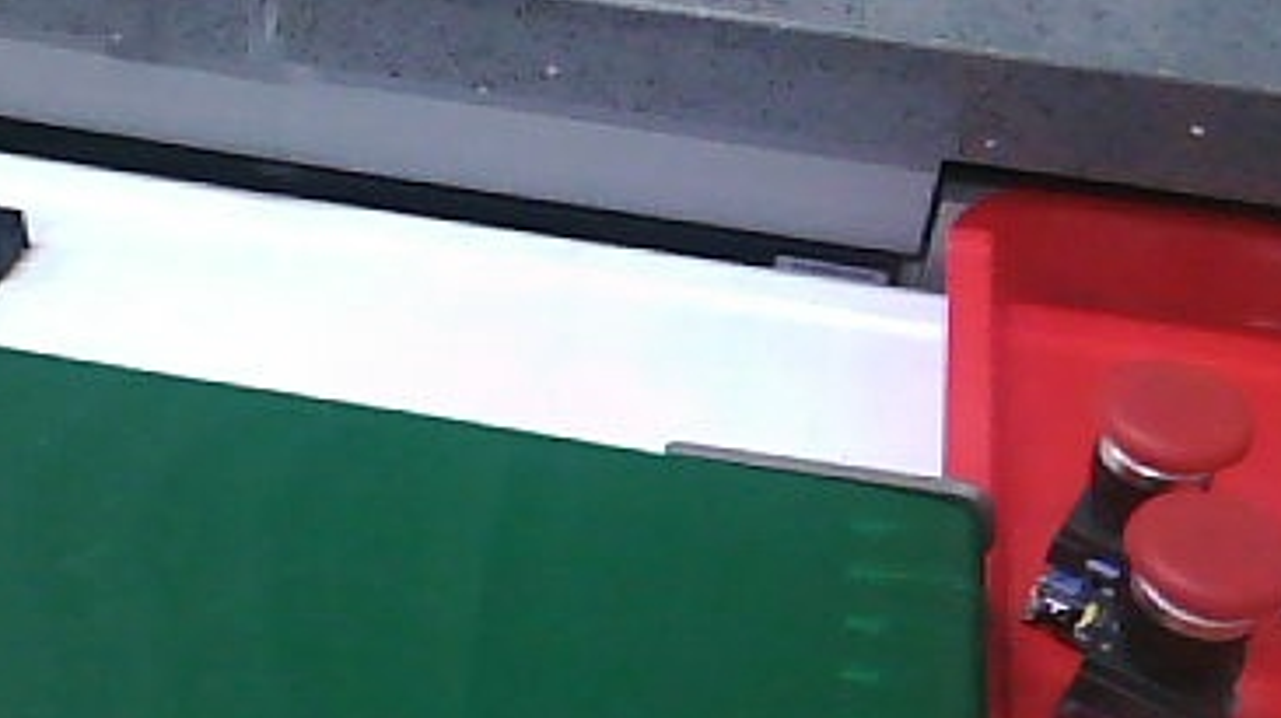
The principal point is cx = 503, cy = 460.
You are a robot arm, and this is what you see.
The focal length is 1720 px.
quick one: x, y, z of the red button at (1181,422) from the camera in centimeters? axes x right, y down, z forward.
(16.4, -0.9, 41.9)

